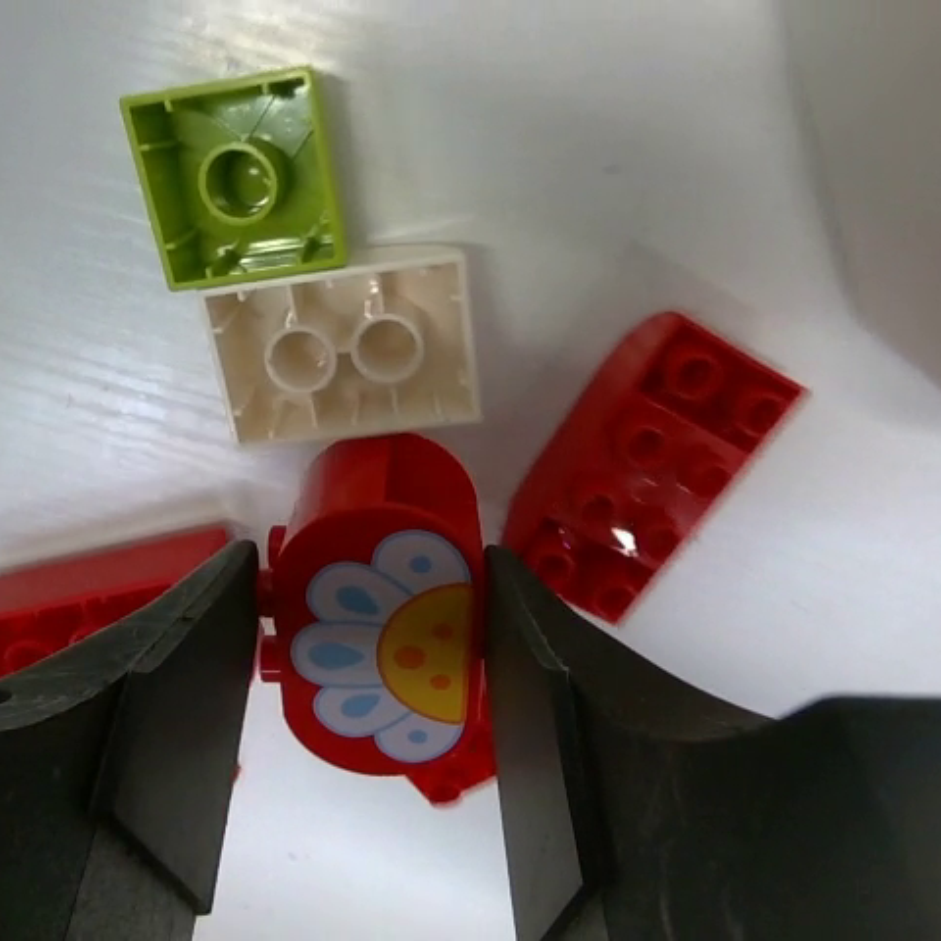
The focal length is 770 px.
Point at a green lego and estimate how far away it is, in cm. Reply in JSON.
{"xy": [232, 155], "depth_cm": 12.9}
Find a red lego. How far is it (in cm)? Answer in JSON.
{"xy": [681, 406], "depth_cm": 14.8}
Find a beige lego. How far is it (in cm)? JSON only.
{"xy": [357, 351], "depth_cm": 14.0}
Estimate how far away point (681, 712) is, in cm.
7.0
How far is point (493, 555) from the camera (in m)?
0.14
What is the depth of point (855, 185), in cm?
14.7
